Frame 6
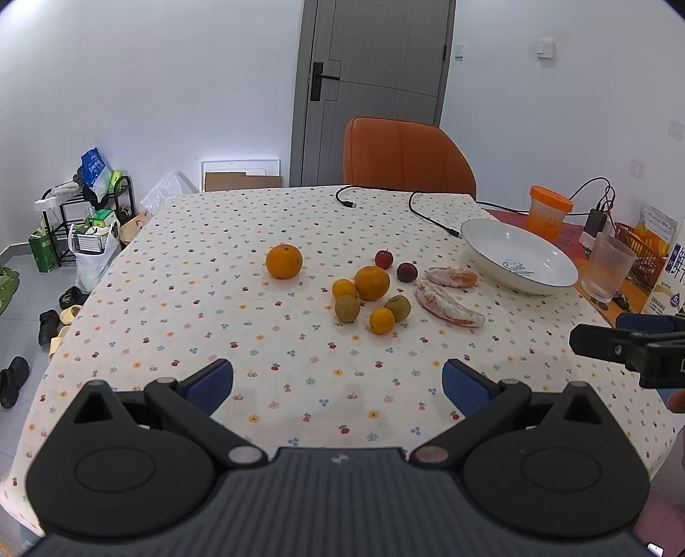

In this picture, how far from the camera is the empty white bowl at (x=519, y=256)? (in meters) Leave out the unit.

0.48

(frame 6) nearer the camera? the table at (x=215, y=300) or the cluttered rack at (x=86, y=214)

table

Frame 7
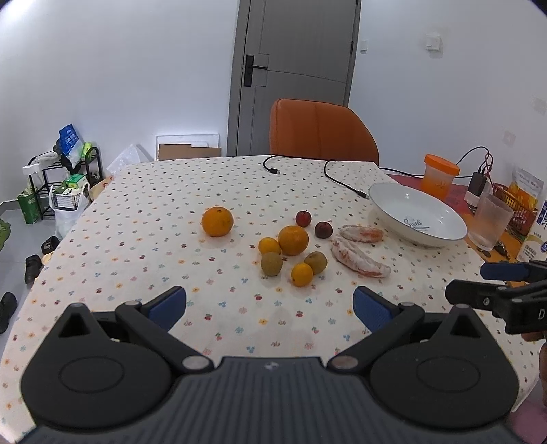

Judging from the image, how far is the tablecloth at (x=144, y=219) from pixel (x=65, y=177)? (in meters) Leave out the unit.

1.74

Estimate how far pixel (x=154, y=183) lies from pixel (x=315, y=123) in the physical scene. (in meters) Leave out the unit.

0.59

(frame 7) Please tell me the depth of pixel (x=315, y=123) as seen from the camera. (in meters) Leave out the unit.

0.82

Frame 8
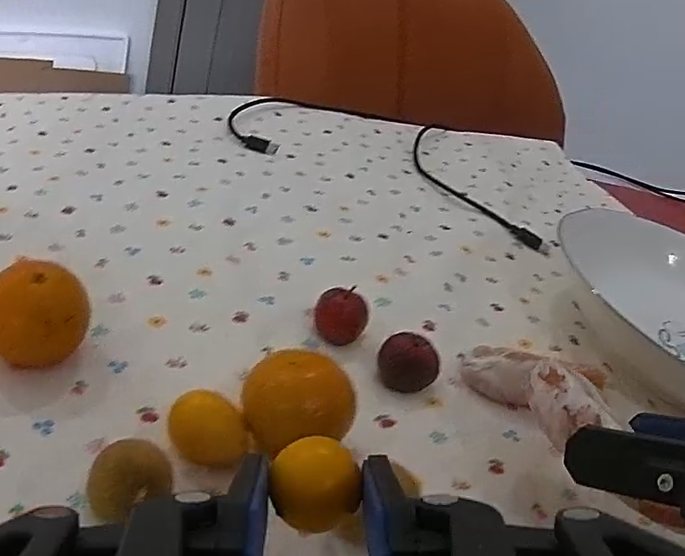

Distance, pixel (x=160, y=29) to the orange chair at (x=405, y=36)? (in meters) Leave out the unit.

1.05

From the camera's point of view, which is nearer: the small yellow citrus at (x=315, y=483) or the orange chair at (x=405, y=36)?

small yellow citrus

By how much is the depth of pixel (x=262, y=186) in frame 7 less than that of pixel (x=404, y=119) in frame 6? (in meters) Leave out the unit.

1.22

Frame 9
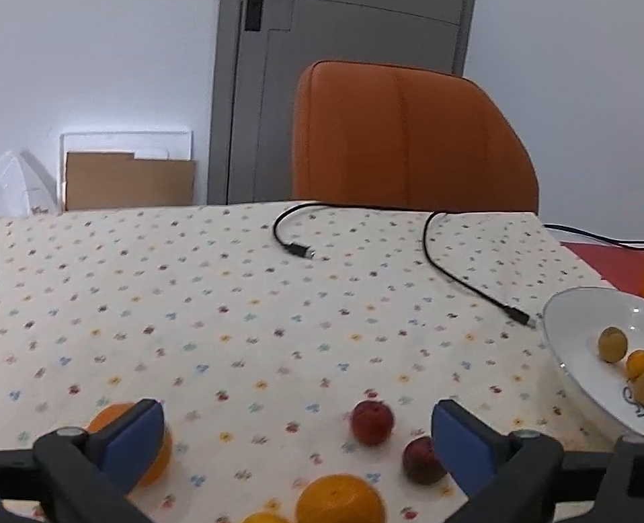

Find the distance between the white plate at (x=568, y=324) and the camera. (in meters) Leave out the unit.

0.35

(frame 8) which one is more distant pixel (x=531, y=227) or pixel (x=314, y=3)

pixel (x=314, y=3)

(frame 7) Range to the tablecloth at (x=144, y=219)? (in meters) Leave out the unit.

0.36

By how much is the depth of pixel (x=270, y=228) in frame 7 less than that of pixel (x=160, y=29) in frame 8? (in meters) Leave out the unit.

1.20

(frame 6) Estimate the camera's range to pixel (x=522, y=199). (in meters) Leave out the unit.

1.16

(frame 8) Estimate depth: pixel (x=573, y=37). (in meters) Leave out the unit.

1.39

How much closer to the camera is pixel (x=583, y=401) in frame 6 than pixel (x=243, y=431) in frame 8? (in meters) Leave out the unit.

0.13

